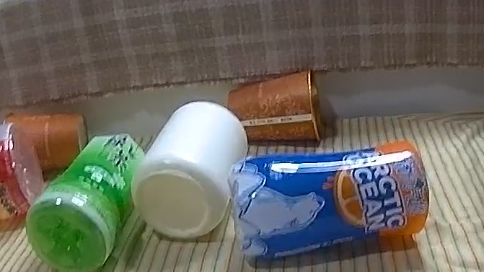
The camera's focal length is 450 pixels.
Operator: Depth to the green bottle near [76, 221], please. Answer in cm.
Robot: 27.8 centimetres.
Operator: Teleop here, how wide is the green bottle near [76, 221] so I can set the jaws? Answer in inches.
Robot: 2.3 inches.
